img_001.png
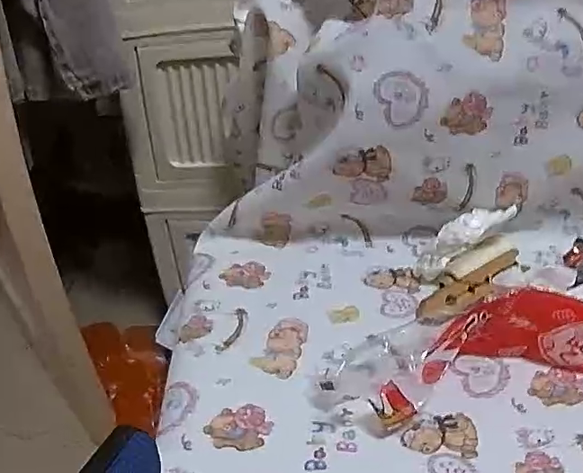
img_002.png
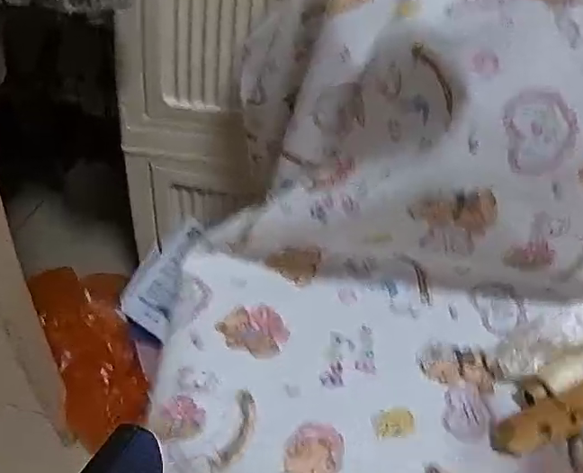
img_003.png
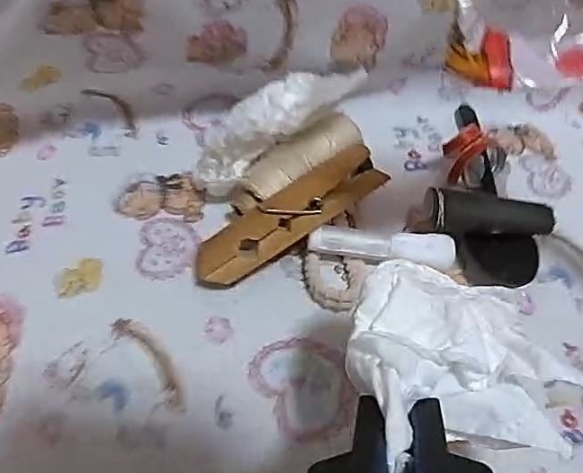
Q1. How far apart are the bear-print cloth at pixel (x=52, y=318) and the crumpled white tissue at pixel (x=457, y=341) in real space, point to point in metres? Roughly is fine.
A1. 0.14

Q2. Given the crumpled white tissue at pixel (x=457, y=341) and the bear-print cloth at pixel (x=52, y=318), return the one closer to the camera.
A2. crumpled white tissue

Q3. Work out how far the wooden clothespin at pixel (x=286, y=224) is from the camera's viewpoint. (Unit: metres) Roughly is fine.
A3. 0.19

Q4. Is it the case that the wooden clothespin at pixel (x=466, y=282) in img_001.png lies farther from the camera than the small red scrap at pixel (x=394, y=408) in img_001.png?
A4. Yes.

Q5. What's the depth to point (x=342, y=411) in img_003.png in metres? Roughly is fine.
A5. 0.16

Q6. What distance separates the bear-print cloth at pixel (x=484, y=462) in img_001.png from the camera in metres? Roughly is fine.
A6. 0.23

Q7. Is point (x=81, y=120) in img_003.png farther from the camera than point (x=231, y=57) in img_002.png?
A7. No.

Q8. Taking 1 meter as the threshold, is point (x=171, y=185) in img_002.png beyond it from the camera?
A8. No.

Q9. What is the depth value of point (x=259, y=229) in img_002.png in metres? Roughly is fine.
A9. 0.27

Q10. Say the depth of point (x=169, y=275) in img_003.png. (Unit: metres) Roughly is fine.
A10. 0.19

